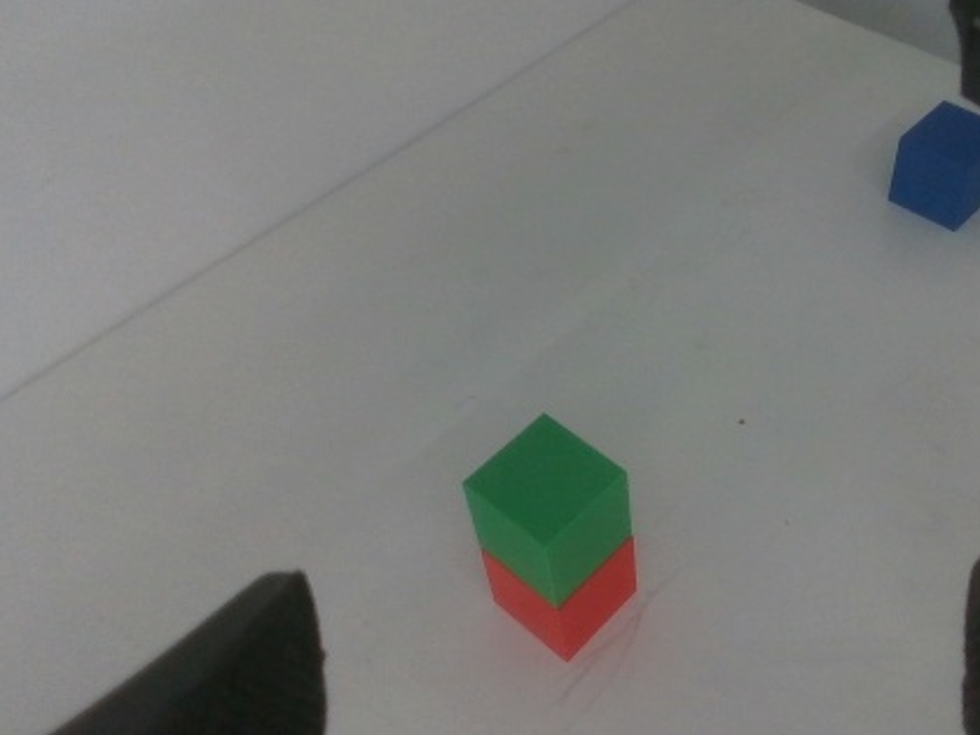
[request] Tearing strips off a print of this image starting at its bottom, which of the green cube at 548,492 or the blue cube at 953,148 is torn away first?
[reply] The green cube
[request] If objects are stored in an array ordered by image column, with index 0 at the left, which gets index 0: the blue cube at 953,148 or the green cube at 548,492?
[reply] The green cube
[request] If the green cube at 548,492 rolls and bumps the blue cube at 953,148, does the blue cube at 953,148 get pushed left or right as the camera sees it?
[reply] Right
